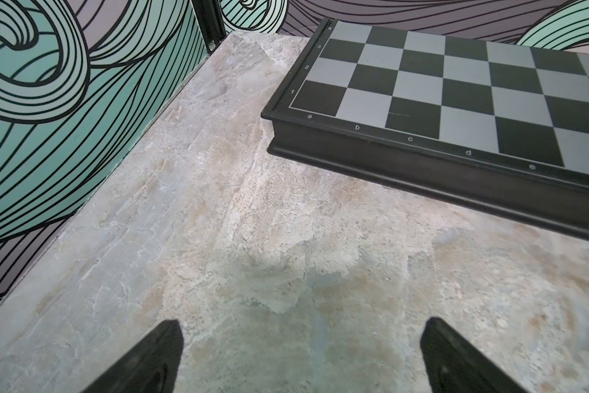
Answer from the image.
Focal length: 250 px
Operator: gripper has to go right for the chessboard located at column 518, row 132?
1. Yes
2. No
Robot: 1.
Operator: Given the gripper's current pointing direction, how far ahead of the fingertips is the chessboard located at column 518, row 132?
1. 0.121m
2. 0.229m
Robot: 1.
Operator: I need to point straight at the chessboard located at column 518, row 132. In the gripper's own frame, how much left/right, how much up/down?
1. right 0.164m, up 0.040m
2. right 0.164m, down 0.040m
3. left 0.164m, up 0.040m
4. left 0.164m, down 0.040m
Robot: 1.
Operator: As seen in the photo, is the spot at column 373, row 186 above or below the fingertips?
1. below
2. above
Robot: 2.
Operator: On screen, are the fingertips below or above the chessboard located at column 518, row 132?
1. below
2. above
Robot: 1.
